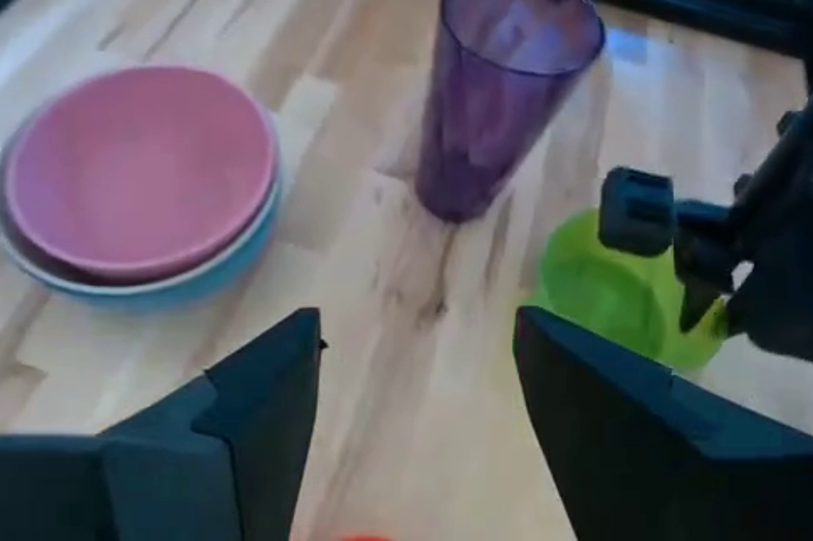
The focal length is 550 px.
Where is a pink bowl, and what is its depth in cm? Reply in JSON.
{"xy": [143, 155], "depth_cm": 36.5}
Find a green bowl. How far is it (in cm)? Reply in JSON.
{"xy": [613, 289], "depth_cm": 38.7}
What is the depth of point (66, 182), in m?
0.33
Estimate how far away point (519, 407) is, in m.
0.09
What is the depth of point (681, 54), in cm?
54.4
